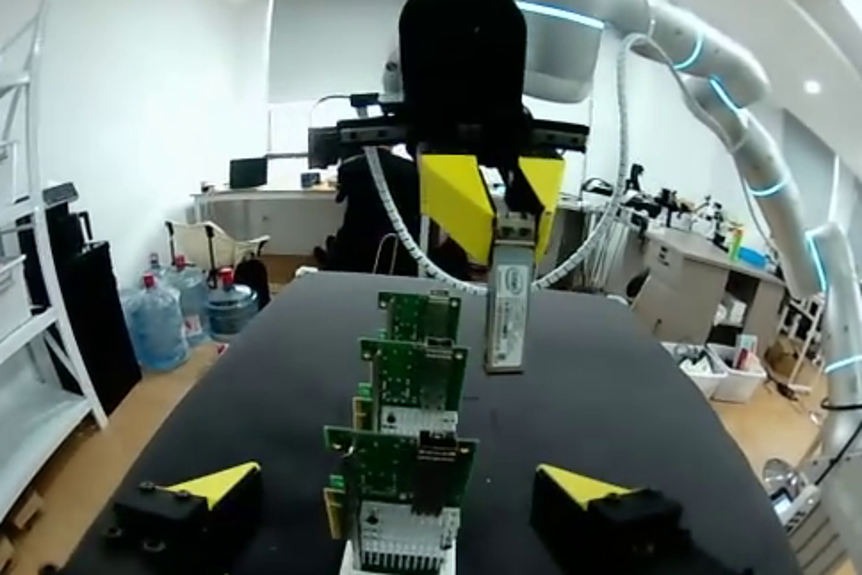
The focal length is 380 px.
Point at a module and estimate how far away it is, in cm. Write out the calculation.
Location: (392, 499)
Endpoints: (325, 435), (456, 435)
Apparent span = 456 - 325 = 131 px
Actual span ~ 5.5 cm
Depth = focal length * actual span / apparent span = 380 * 5.5 / 131 = 16.0 cm
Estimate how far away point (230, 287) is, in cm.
158.9
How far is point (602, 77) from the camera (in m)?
2.15
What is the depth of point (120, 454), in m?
1.13
